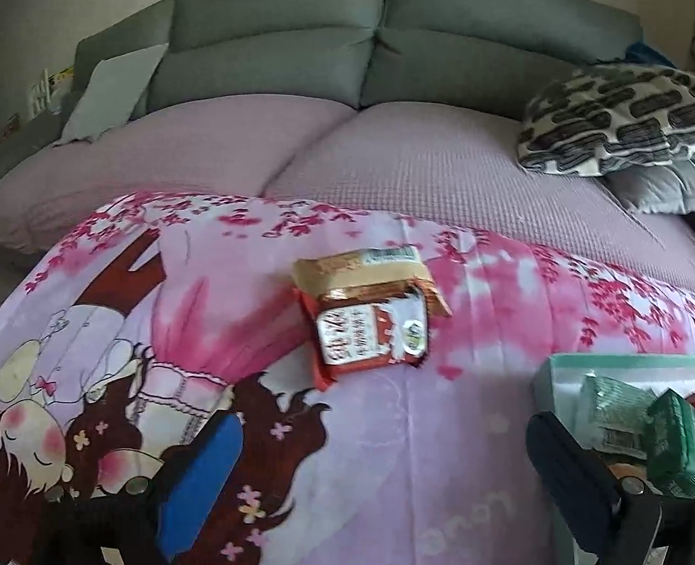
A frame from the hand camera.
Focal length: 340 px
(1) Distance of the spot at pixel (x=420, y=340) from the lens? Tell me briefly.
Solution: Somewhere near 196 mm.
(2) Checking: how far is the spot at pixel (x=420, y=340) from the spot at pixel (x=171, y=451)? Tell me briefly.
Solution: Around 165 mm.
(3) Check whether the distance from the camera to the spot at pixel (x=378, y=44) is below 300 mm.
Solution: nope
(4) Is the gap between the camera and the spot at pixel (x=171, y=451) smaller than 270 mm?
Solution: yep
